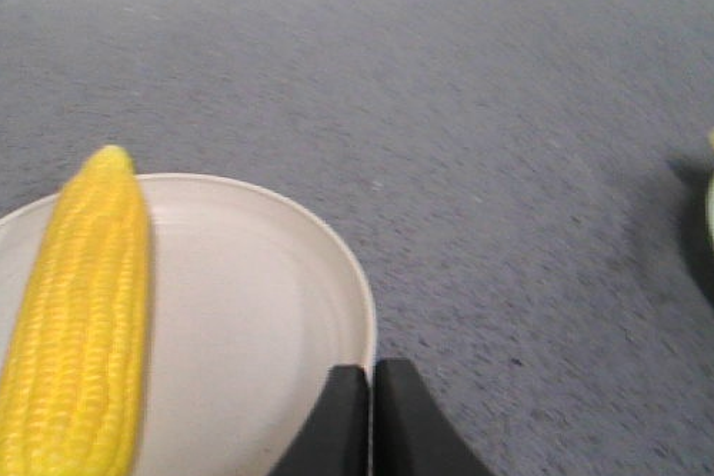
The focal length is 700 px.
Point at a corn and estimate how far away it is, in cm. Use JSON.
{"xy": [64, 410], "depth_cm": 23.5}
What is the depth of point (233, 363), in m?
0.301
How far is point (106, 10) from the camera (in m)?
0.540
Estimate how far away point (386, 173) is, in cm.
41.4
